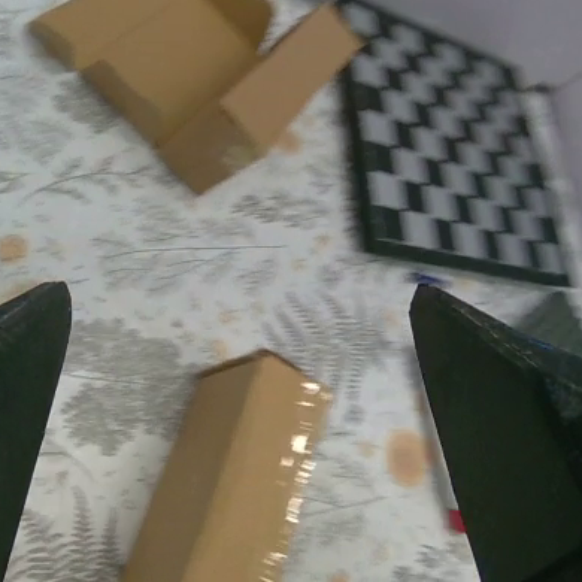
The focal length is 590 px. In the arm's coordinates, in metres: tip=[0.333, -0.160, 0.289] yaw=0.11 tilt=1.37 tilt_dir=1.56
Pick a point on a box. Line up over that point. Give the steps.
Box: pixel (220, 521)
Spot straight below the gripper: (12, 425)
Offset right in the picture ≈ 0.092 m
Offset up in the picture ≈ -0.052 m
Picture right, in the arm's axes = (cos(yaw), sin(yaw)) = (cos(0.11), sin(0.11)) = (0.994, 0.110)
Picture up, in the arm's axes = (-sin(yaw), cos(yaw)) = (-0.110, 0.994)
Move = offset right · picture right + offset up · picture up = 0.092 · (0.994, 0.110) + (-0.052) · (-0.110, 0.994) = (0.097, -0.042) m
Goal = tip + move = (0.333, -0.160) + (0.097, -0.042) = (0.430, -0.202) m
Distance to move = √(0.097² + (-0.042)²) = 0.106 m
Lined up before the move (within 0.02 m)? 0.106 ≥ 0.02, so no
